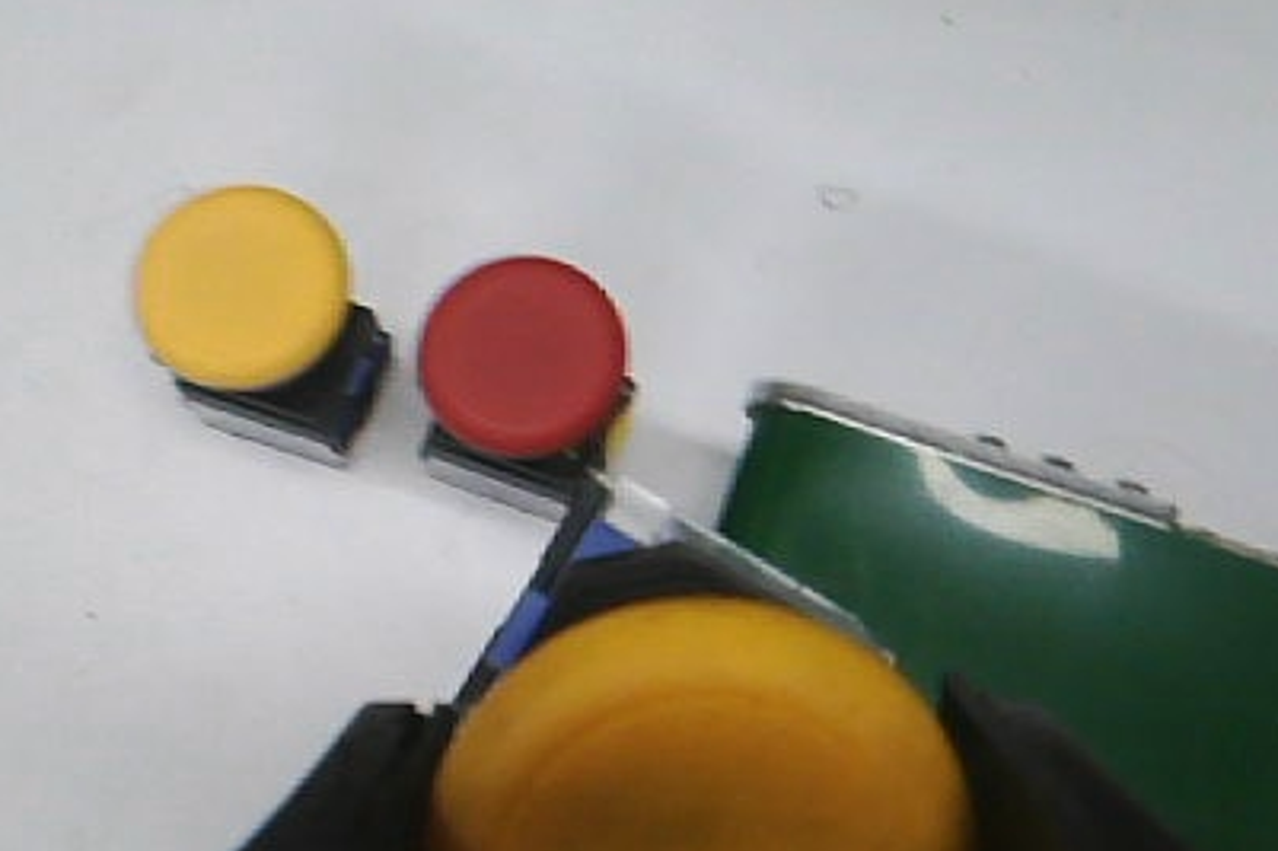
### Give me the range from the camera to the yellow button seen at [243, 294]. (in centimeters) Number only.
27.7

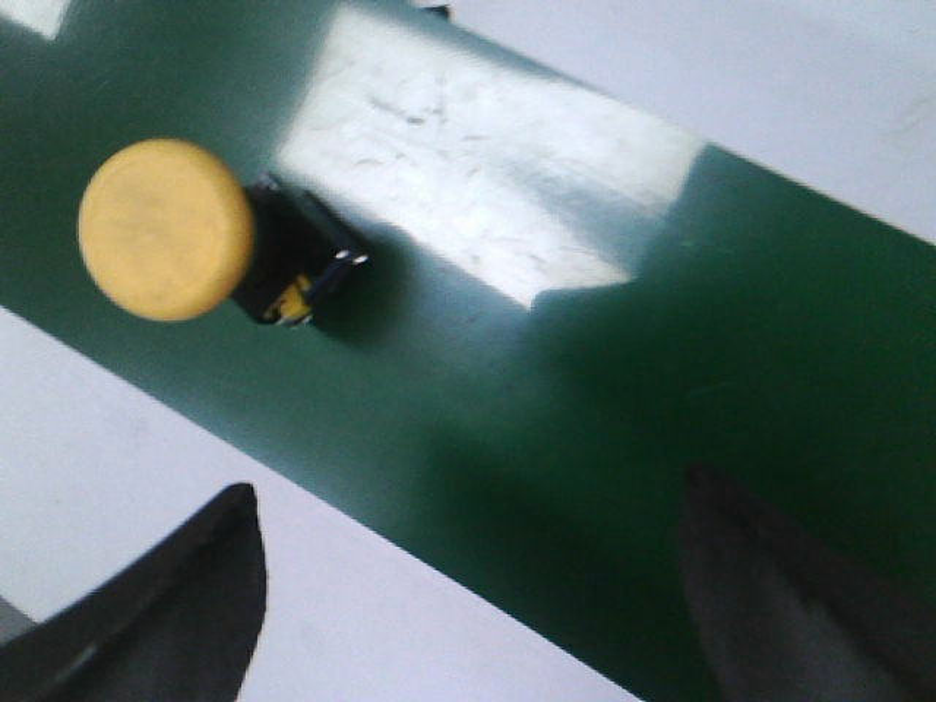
### Give me the range from the camera to the yellow button seen at [164, 218]. (in centimeters) Number only.
14.5

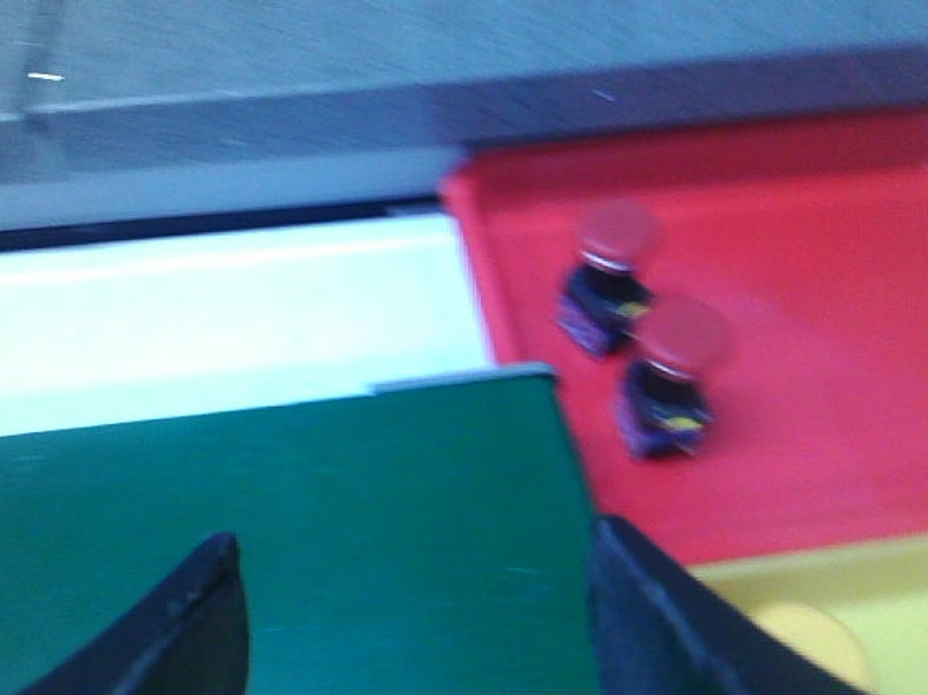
### Give me the range from the camera to the red tray seen at [793, 218]. (in centimeters) Number only.
47.1

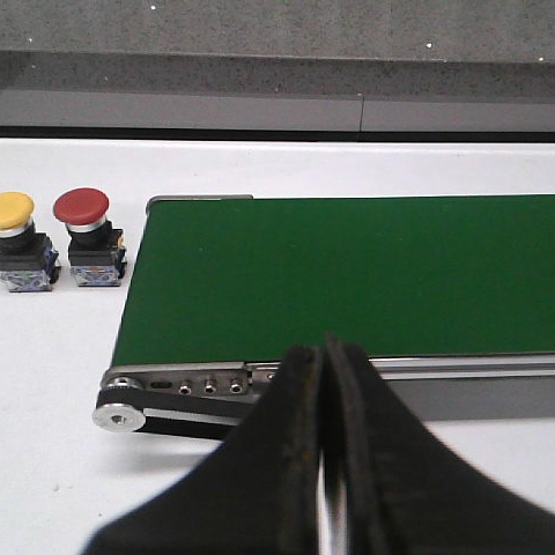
### Give me the range from the camera to the green conveyor belt seen at [241, 280]. (in centimeters) Number only.
37.3

